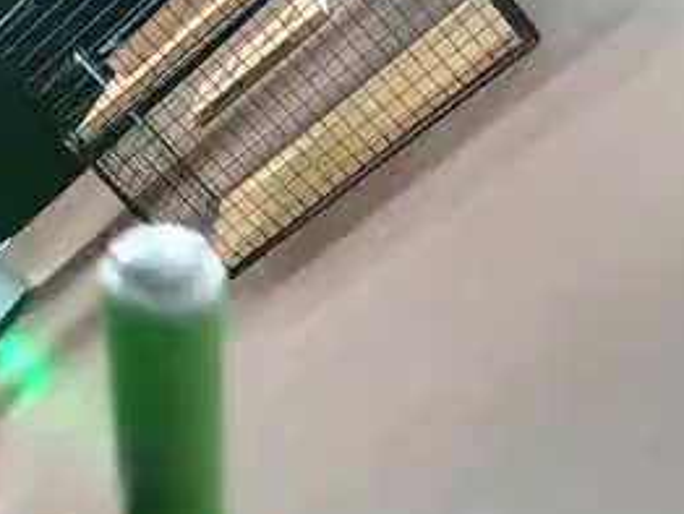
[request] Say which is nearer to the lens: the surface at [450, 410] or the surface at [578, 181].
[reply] surface at [450, 410]
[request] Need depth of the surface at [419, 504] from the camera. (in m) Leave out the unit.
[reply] 0.391
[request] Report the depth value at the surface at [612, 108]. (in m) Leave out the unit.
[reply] 0.540
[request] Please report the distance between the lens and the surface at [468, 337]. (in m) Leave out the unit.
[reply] 0.462
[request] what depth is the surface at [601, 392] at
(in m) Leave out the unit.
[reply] 0.370
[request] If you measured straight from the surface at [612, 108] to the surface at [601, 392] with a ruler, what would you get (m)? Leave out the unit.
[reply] 0.216
